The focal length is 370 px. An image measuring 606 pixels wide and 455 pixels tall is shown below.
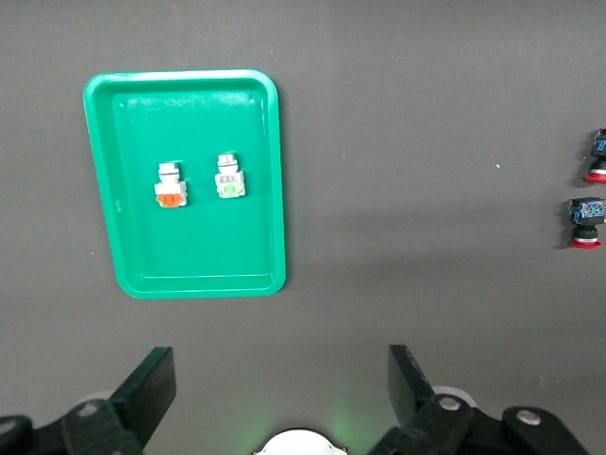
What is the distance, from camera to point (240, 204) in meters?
0.564

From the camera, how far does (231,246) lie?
583 mm

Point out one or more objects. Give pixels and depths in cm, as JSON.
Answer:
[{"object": "tray", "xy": [190, 114], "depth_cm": 52.5}]

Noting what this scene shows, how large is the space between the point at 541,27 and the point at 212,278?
1.964ft

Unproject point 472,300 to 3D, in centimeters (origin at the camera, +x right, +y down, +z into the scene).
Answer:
(28.2, 11.5, 61.6)

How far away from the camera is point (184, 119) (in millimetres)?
527

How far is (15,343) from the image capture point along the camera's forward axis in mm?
632

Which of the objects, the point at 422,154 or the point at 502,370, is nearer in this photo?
the point at 422,154

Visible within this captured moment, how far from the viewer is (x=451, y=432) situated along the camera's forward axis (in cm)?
9.3

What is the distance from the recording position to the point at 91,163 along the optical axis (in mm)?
544

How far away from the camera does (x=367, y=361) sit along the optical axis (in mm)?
649

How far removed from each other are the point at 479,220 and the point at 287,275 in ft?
1.042

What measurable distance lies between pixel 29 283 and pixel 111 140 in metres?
0.289

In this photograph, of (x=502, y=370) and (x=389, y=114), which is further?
(x=502, y=370)

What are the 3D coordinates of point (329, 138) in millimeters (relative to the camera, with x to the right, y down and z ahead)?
(34, -136, 538)

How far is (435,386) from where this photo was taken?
0.665 metres

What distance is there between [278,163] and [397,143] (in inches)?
6.99
